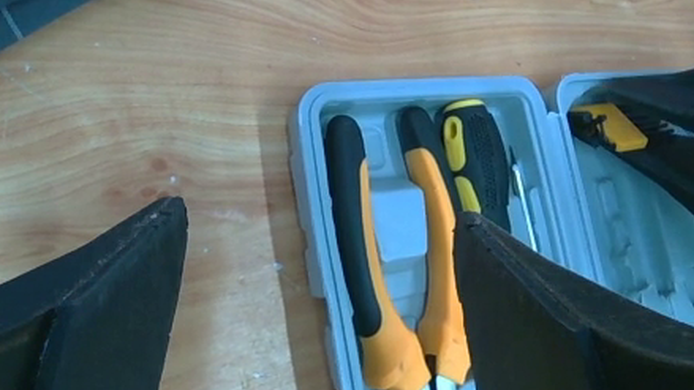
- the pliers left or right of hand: right
